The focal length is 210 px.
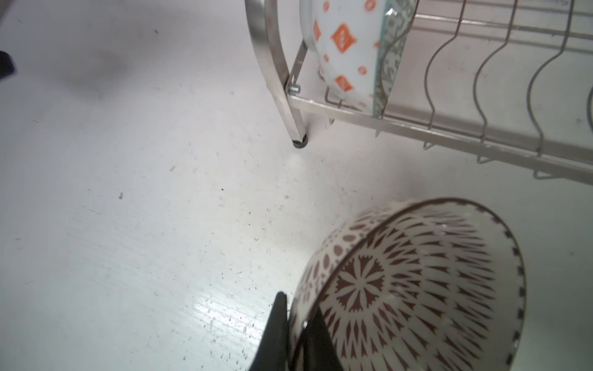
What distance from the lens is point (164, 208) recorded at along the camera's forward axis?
9.00 inches

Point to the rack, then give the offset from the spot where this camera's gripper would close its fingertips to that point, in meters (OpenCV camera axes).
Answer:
(266,48), offset (-0.014, -0.117, 0.016)

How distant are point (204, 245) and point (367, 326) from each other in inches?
6.41

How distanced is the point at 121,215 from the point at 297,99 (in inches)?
9.38

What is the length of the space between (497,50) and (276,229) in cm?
26.8

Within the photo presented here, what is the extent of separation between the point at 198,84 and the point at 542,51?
0.357 metres

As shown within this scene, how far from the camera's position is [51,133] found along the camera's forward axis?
27.9 centimetres

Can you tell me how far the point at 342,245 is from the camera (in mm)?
70

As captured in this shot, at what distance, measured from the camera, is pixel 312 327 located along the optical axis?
0.233 ft

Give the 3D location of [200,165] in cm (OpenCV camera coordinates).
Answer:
(-10.6, -1.8, 23.2)

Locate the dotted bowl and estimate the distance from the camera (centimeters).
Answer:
(417, 289), 12.5 centimeters

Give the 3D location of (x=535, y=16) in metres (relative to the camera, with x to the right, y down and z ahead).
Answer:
(0.234, -0.152, 0.203)

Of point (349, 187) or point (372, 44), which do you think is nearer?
point (372, 44)

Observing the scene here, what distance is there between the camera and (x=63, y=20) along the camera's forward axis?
32.4 centimetres

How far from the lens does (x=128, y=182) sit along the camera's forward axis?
243 mm

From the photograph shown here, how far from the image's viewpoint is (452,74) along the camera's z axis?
205 millimetres

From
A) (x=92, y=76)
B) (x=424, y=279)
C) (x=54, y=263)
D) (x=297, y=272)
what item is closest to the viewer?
(x=424, y=279)

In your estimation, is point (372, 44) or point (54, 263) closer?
point (372, 44)

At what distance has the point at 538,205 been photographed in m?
0.172
